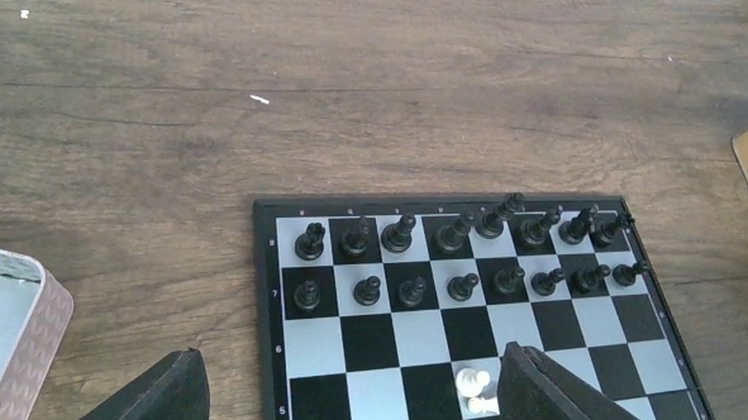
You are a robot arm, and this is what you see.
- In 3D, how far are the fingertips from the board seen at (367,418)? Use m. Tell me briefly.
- Estimated at 0.190 m.
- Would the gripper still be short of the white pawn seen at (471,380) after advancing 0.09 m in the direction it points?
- yes
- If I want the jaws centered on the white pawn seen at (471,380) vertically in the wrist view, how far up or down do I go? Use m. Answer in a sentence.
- You need 0.136 m down.
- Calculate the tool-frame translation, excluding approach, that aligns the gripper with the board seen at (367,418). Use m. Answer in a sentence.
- Move the gripper 0.008 m right and 0.148 m down.
